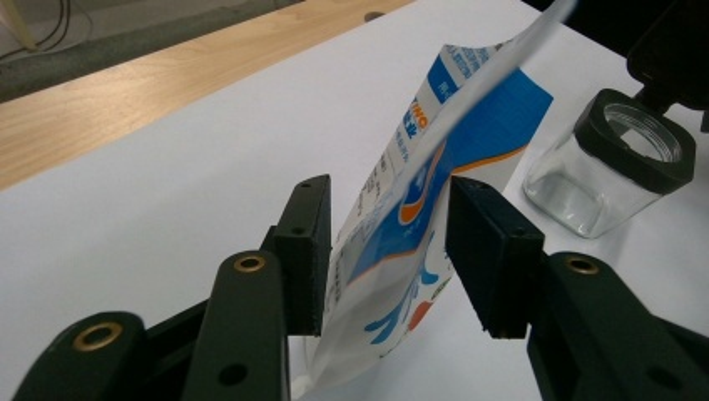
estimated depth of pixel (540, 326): 73 mm
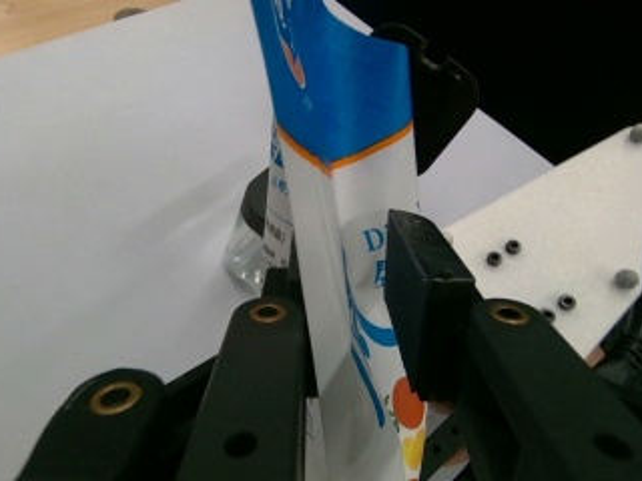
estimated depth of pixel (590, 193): 132 mm
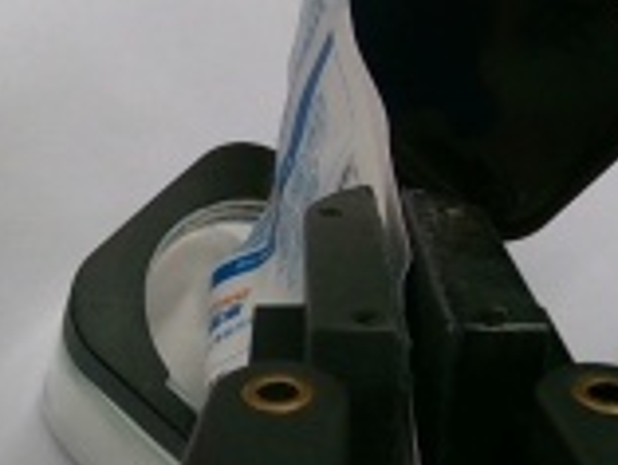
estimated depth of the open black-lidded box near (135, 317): 184 mm
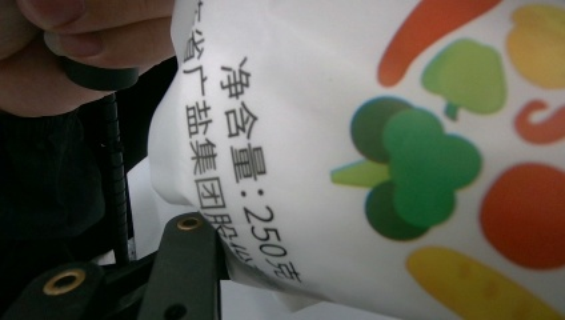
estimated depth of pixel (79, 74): 131 mm
